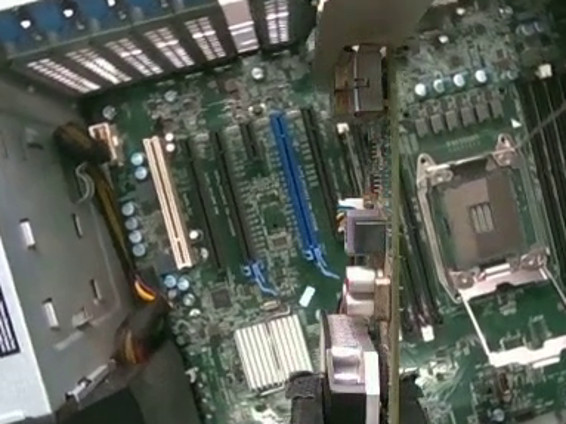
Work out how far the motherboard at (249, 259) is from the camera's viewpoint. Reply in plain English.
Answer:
379 mm.
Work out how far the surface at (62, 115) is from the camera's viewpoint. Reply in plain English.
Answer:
352 mm.
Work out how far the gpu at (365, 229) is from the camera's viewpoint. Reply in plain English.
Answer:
139 mm.
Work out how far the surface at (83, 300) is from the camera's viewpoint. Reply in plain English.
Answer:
312 mm.
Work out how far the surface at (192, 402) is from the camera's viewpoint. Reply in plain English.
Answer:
364 mm.
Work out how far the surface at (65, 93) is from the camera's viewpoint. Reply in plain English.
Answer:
362 mm.
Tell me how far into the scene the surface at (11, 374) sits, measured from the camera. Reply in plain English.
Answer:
Approximately 246 mm.
